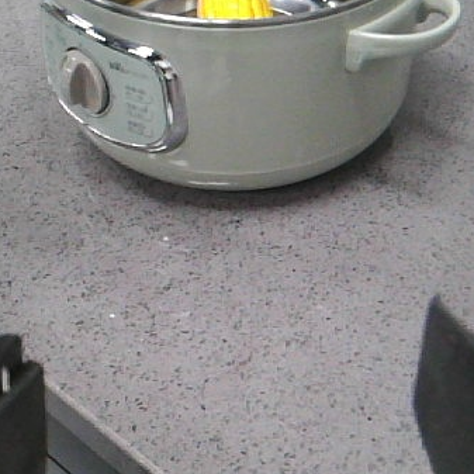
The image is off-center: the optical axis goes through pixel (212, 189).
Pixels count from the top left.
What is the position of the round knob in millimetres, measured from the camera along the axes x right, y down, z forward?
(-72, -59, 396)
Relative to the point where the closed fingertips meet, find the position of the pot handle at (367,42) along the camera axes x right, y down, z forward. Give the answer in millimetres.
(79, -109, 249)
